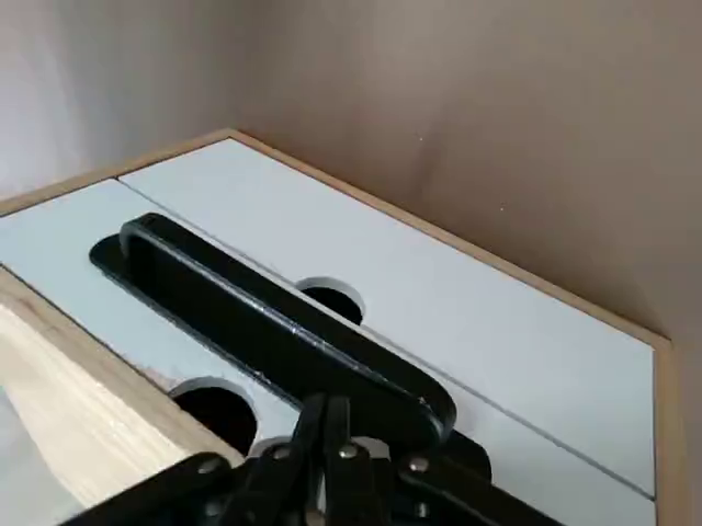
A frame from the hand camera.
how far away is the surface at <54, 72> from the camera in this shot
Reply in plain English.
Seen from the camera, the surface at <54, 72> lies at a depth of 17.4 inches.
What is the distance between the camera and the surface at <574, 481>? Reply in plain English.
The z-distance from the camera to the surface at <574, 481> is 6.6 inches.
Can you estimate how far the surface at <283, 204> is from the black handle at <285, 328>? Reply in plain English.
Measured point to point, the black handle at <285, 328> and the surface at <283, 204> are 5.2 inches apart.
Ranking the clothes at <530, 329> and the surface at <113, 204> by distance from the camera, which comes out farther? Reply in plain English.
The camera can't see the clothes from here.
